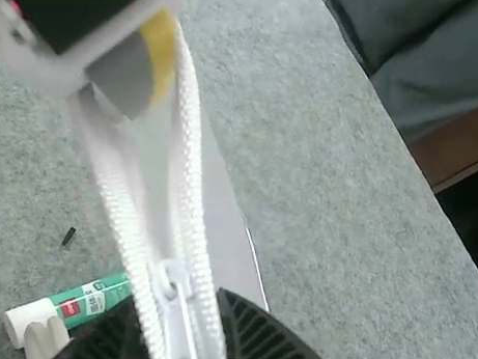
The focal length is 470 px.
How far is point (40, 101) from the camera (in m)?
0.30
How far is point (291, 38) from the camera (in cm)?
45.8
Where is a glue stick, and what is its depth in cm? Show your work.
Location: (88, 301)
Endpoints: (62, 292), (75, 325)
Size in the image = √((75 - 62)² + (325 - 292)²) = 35 px
True size ≈ 1.8 cm
Distance from the camera = focal length · true size / size in the image = 470 · 1.8 / 35 = 24.2 cm
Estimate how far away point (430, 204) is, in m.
0.47
